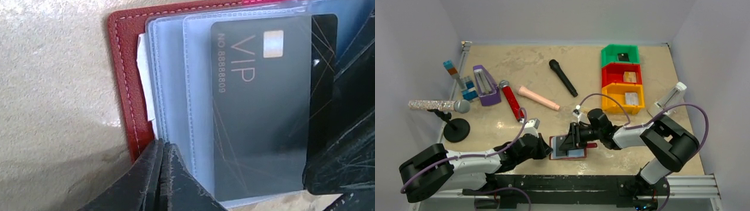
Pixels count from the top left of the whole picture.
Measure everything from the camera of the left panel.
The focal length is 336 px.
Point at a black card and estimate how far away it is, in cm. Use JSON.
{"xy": [262, 101], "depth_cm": 14.5}
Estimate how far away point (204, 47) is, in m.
0.138
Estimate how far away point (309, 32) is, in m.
0.138
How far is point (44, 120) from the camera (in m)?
0.123
